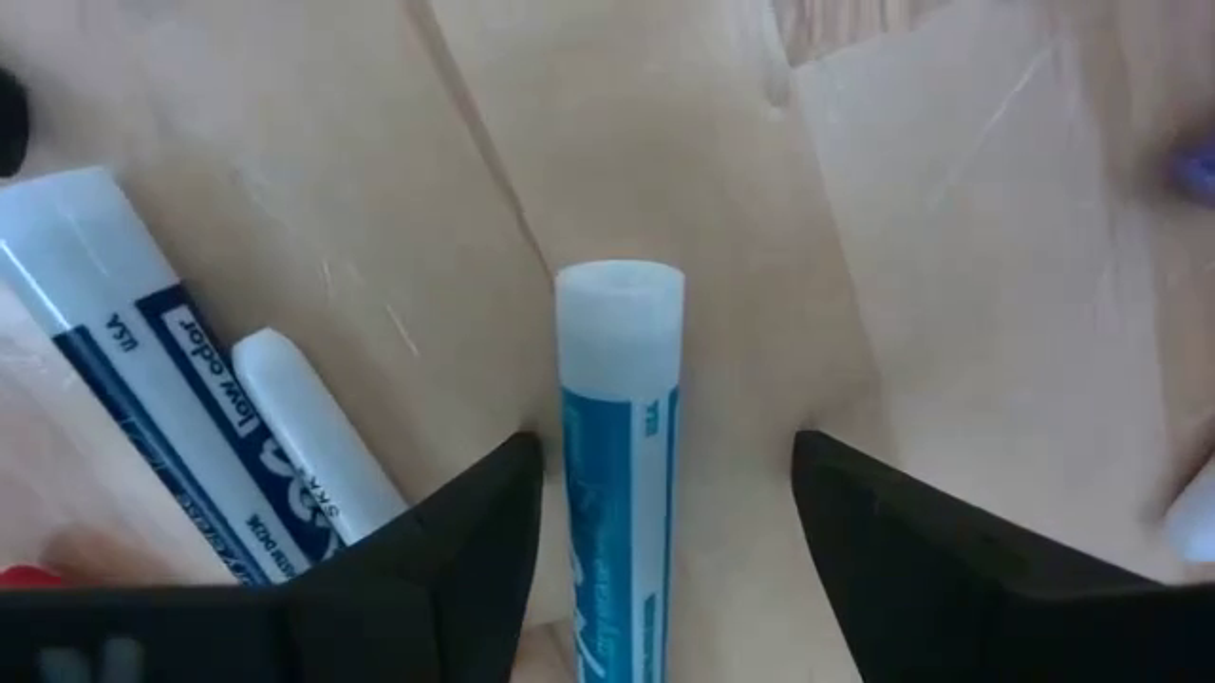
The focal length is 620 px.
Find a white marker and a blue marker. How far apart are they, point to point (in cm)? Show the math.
White marker: pixel (355, 494), depth ≈ 9.3 cm
Blue marker: pixel (617, 295), depth ≈ 7.5 cm
Offset in the image plane ≈ 4.9 cm
Depth offset = 9.3 − 7.5 = 1.8 cm
Distance = √(offset in the image plane² + depth offset²) = √(4.9² + 1.8²) = 5.2 cm
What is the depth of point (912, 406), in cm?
9.4
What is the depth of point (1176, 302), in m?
0.088
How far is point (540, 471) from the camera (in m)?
0.095
